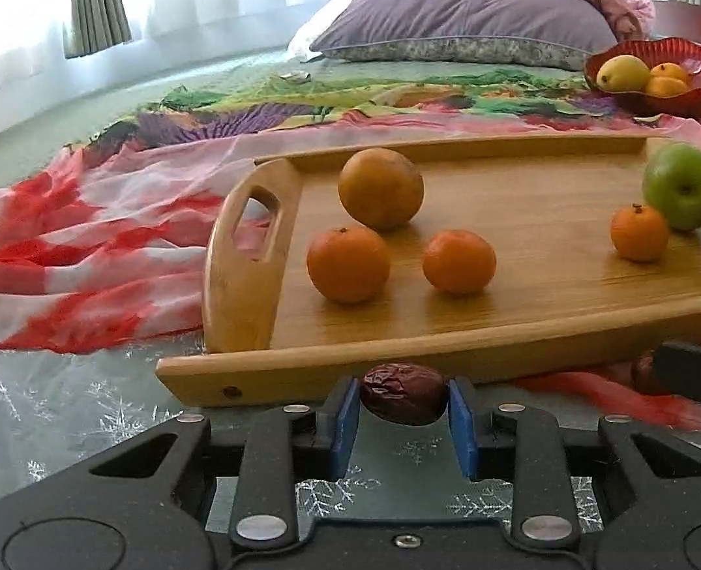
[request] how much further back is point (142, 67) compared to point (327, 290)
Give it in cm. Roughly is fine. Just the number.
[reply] 136
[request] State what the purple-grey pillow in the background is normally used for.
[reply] It is normally used for resting the head on, such as when sleeping.
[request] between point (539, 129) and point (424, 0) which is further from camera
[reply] point (424, 0)
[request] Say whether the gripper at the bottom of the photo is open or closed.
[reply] The gripper is closed on an object held between its blue-tipped fingers.
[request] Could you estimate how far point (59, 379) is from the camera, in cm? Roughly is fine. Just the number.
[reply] 23
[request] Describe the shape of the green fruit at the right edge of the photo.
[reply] The green fruit is round.
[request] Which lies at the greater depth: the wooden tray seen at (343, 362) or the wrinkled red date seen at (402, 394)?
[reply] wooden tray
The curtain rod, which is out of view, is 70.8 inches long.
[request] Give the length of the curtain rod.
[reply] The curtain rod is 70.8 inches long.
